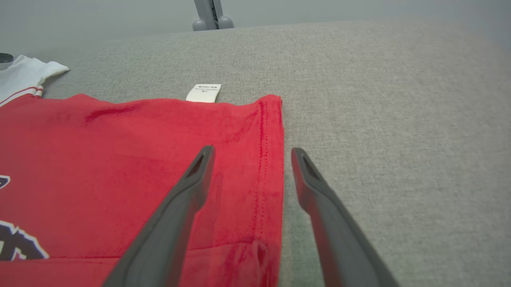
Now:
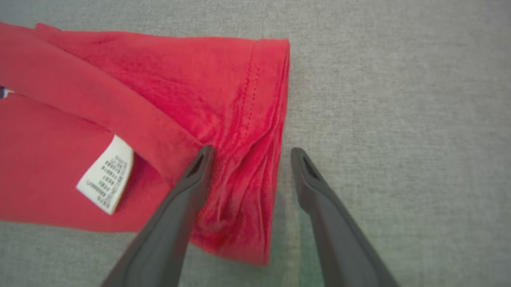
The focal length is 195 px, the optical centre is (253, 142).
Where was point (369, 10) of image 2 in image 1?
[351, 154]
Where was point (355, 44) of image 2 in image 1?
[341, 195]
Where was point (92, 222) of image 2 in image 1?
out of view
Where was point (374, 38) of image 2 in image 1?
[358, 187]
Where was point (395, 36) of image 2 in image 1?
[378, 184]
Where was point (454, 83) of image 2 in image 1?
[440, 238]
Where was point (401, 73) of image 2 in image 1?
[388, 229]
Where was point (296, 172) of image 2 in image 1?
on the gripper
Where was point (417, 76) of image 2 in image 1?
[403, 232]
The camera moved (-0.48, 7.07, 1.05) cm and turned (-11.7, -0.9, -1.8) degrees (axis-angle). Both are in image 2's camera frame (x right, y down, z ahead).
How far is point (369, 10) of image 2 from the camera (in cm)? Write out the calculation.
Match in image 1: (351, 154)
Lens distortion: small
With the camera's turn undone = (351, 154) rotated by (11.7, 0.9, 1.8) degrees = (356, 117)
Disparity in y = 117 − 10 = 107 px
Pixels from centre = 117 − 142 = -25 px
Depth = (focal length × move down − pixels from centre × move ahead) ÷ disparity = (195 × 7.07 − (-25) × 1.05) ÷ 107 = (1378.65 − (-26.25)) ÷ 107 = 1404.9 ÷ 107 = 13.1 cm
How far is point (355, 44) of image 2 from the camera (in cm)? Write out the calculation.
Match in image 1: (341, 195)
Lens distortion: small
With the camera's turn undone = (341, 195) rotated by (11.7, 0.9, 1.8) degrees = (341, 157)
Disparity in y = 157 − 44 = 113 px
Pixels from centre = 157 − 142 = 15 px
Depth = (focal length × move down − pixels from centre × move ahead) ÷ disparity = (195 × 7.07 − 15 × 1.05) ÷ 113 = (1378.65 − 15.75) ÷ 113 = 1362.9 ÷ 113 = 12.1 cm
